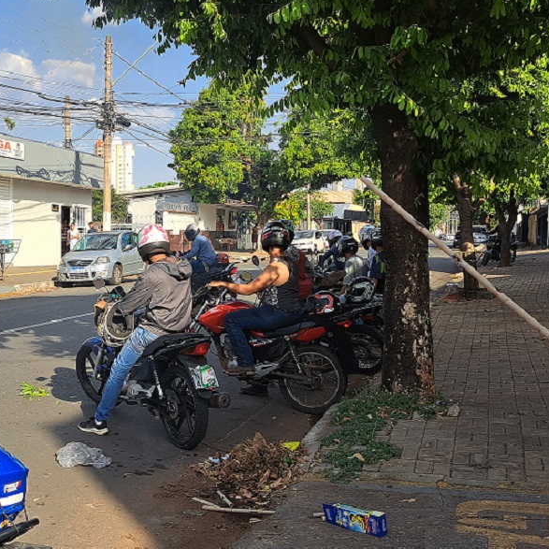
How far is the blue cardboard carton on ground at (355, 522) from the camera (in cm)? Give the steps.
Edge pixels: (322, 513), (387, 525)
Real size ≈ 35.1 cm
Size in pixels = sqrt((387 - 322)^2 + (525 - 513)^2) = 66 px
Focal length ≈ 810 px
Depth = focal length * real size / size in pixels = 810 * 35.1 / 66 = 430.8 cm
